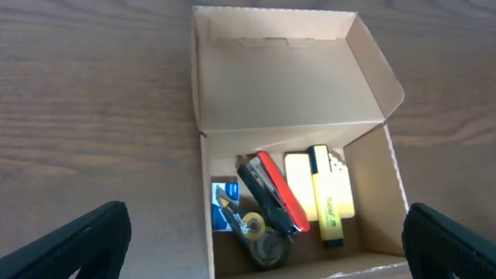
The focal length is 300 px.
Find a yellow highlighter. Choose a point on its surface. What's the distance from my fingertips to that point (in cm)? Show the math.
Where the fingertips would meet: at (261, 219), depth: about 9.5 cm
Yellow highlighter: at (322, 177), depth: about 35.0 cm
Ahead = object depth - fingertip depth = 35.0 - 9.5 = 25.5 cm
Right of the fingertips: about 6.9 cm
Down from the fingertips: about 4.1 cm
Distance = sqrt(ahead^2 + right^2 + down^2) = sqrt(25.5^2 + 6.9^2 + 4.1^2) = 26.7 cm
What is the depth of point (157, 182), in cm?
34.2
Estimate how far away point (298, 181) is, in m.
0.356
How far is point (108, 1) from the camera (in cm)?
41.2
